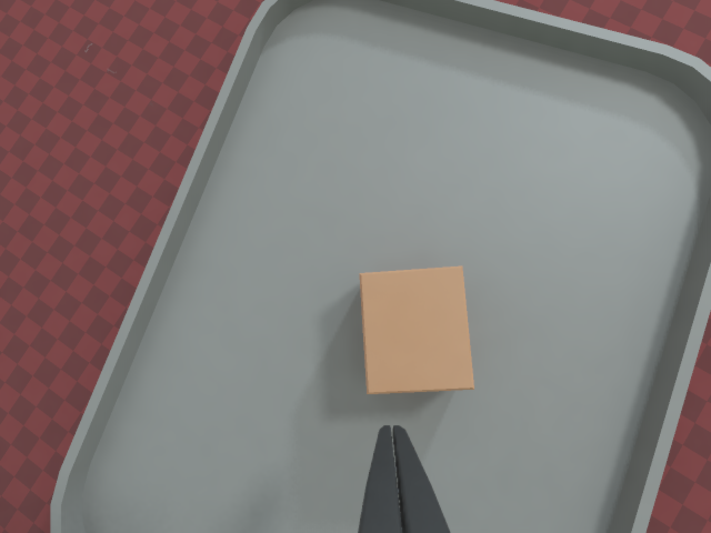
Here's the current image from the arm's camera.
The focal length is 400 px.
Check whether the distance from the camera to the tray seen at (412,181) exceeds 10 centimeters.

Yes

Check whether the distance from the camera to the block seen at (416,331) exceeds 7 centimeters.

Yes

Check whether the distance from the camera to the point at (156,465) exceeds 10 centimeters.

Yes

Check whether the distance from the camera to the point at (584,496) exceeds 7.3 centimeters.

Yes

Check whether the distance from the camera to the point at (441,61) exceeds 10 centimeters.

Yes

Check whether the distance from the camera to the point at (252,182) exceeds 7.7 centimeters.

Yes

